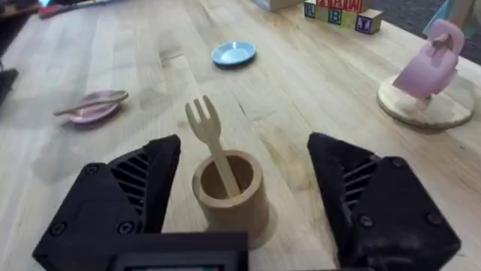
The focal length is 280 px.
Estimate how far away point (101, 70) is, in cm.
52.4
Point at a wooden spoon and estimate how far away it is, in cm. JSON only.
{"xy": [92, 104], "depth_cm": 41.2}
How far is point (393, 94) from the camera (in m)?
0.333
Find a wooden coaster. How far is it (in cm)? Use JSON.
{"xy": [422, 110], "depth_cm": 30.6}
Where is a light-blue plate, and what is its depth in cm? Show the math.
Location: (234, 53)
Edges: (210, 57), (256, 51)
Size in the image = √((256 − 210)² + (57 − 51)²) = 46 px
True size ≈ 7.9 cm
Depth = focal length × true size ÷ size in the image = 280 × 7.9 ÷ 46 = 48.1 cm
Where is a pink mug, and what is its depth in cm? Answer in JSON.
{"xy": [428, 66], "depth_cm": 25.3}
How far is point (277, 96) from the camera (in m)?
0.381
